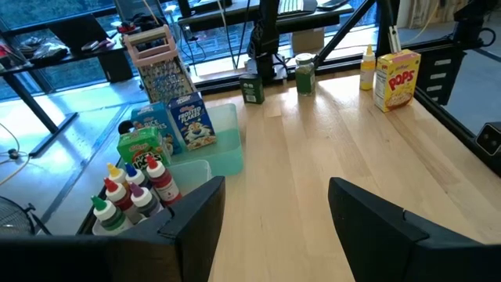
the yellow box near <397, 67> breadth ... 0.084 metres
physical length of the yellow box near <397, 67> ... 0.128 metres
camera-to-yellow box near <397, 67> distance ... 0.531 metres
